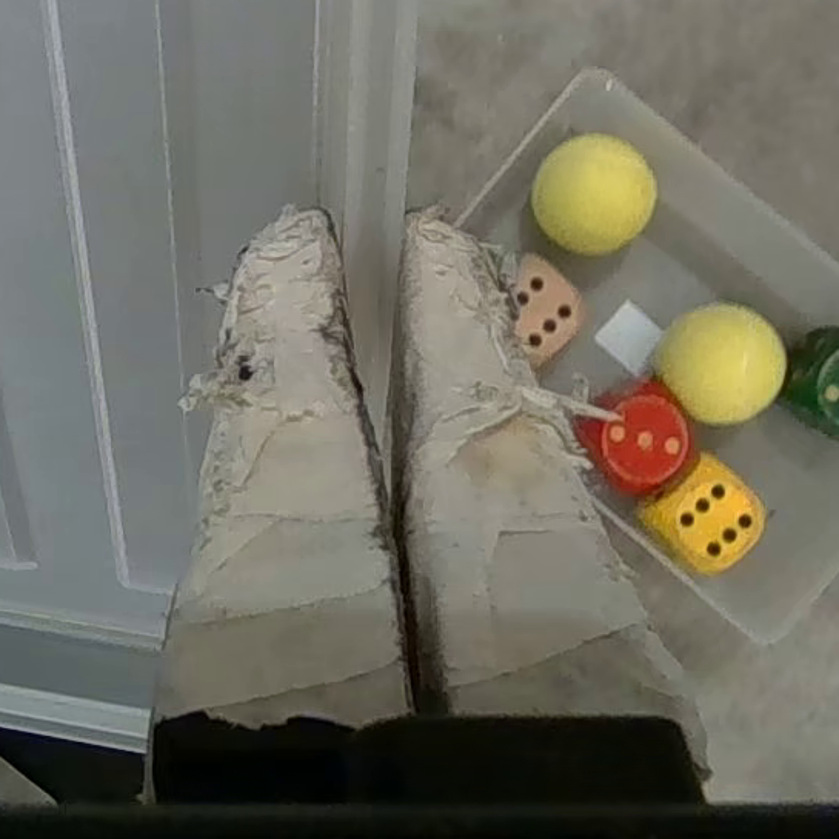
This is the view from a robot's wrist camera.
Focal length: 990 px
Operator: When the yellow die at pixel (704, 513) is dragged toward the photo's centre, which side of it leads, right or left? Format: JSON
Robot: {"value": "left"}
Operator: Which of the beige-pink die at pixel (545, 308) or the yellow die at pixel (704, 513) leaves more empty space between itself and the bottom of the image? Format: JSON
Robot: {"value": "the beige-pink die"}
Operator: If the yellow die at pixel (704, 513) tows the beige-pink die at pixel (545, 308) behind it, which way is the pair heading in the image, left or right? Format: JSON
Robot: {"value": "right"}
